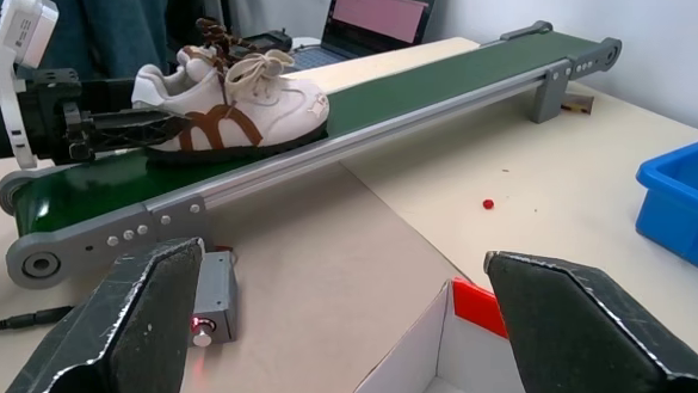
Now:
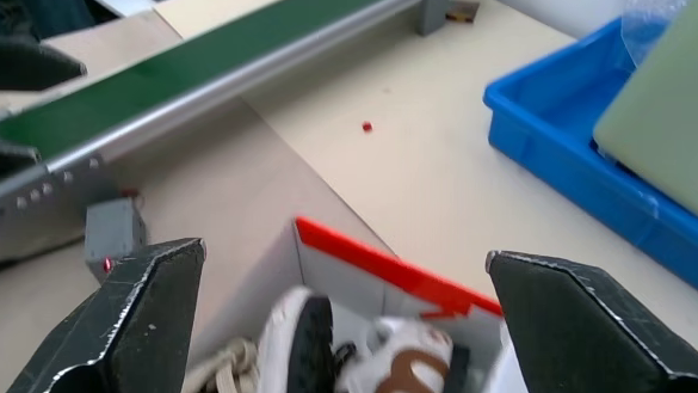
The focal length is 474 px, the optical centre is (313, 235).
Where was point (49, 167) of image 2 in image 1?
[148, 207]
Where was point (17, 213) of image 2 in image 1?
[106, 252]
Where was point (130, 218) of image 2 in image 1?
[227, 272]
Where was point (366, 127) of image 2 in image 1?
[488, 204]
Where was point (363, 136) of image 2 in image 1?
[485, 213]
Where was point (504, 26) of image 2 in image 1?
[626, 119]
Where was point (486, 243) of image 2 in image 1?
hidden
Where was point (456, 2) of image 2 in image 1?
[569, 95]
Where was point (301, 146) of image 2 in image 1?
[413, 218]
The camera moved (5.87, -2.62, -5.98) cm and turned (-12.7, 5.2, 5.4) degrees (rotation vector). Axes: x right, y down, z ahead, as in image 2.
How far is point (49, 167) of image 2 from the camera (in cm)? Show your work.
Same point in image 1: (148, 207)
Lens distortion: small
With the camera's turn undone = (148, 207) rotated by (12.7, -5.2, -5.4) degrees = (84, 115)
Shift in y = 115 − 167 = -52 px
Pixels from centre = 115 − 235 = -120 px
Depth = (focal length × move down − pixels from centre × move ahead) / shift = (474 × (-2.62) − (-120) × (-5.98)) / (-52) = (-1241.88 − 717.6) / (-52) = -1959.48 / (-52) = 37.7 cm
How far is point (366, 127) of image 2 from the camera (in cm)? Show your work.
Same point in image 1: (488, 204)
Lens distortion: small
With the camera's turn undone = (488, 204) rotated by (12.7, -5.2, -5.4) degrees = (438, 83)
Shift in x = 438 − 366 = 72 px
Pixels from centre = 438 − 313 = 125 px
Depth = (focal length × move right − pixels from centre × move ahead) / shift = (474 × 5.87 − 125 × (-5.98)) / 72 = (2782.38 − (-747.5)) / 72 = 3529.88 / 72 = 49.0 cm
